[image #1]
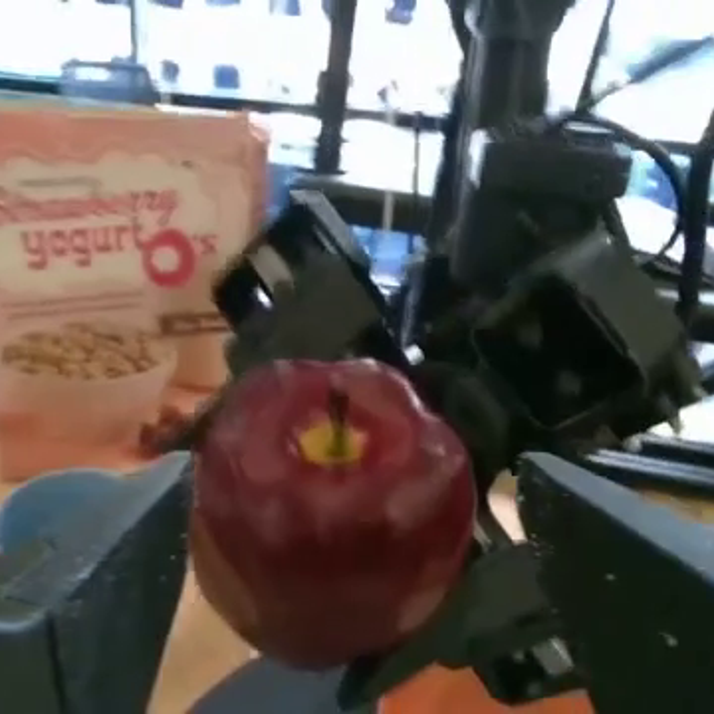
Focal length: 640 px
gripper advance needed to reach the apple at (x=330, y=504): 1.0 centimeters
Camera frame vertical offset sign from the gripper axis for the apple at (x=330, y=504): down
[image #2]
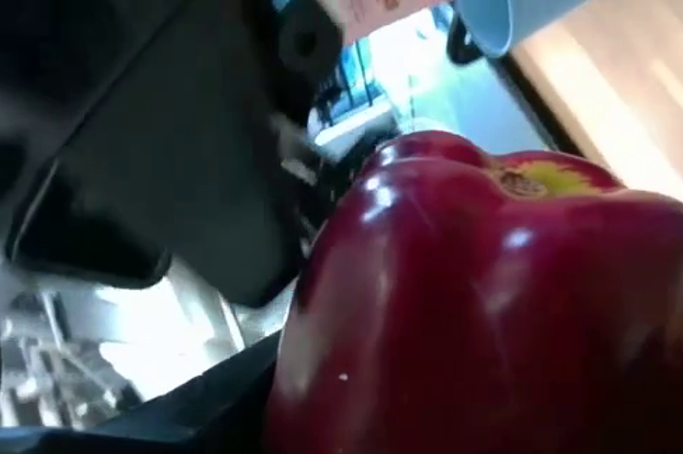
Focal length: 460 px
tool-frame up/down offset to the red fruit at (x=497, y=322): 2.7 centimeters up
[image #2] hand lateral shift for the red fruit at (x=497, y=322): 0.2 centimeters right
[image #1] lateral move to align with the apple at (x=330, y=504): 0.4 centimeters left
